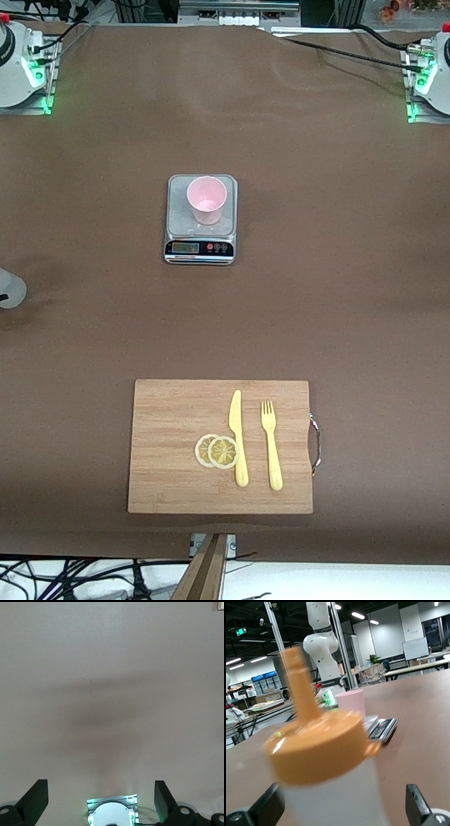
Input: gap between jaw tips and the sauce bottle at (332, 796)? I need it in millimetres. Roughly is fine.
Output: 37 millimetres
